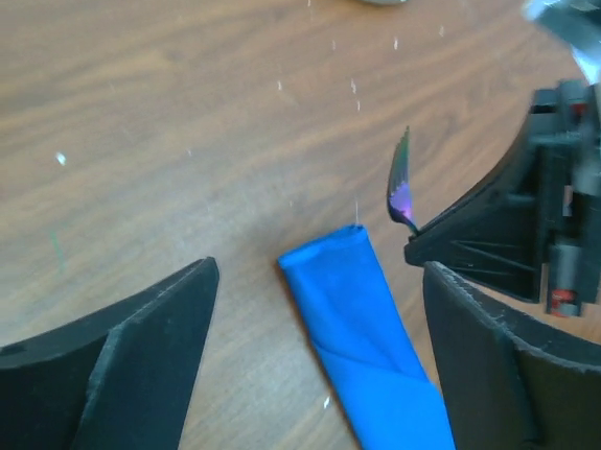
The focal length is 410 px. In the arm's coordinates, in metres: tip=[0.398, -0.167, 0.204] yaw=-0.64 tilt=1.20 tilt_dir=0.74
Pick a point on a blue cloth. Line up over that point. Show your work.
Blue cloth: pixel (393, 405)
Going straight down, the gripper lands at: (221, 304)
Error right in the picture ≈ 0.143 m
Error up in the picture ≈ -0.078 m
Picture right, in the arm's axes = (cos(yaw), sin(yaw)) = (cos(-0.64), sin(-0.64)) = (0.802, -0.597)
Picture up, in the arm's axes = (-sin(yaw), cos(yaw)) = (0.597, 0.802)
Move = error right × picture right + error up × picture up = 0.143 × (0.802, -0.597) + (-0.078) × (0.597, 0.802) = (0.068, -0.148) m
Goal = tip + move = (0.398, -0.167) + (0.068, -0.148) = (0.466, -0.315) m
Length of the move = √(0.068² + (-0.148)²) = 0.163 m
Lined up already (within 0.02 m)? 0.163 ≥ 0.02, so no
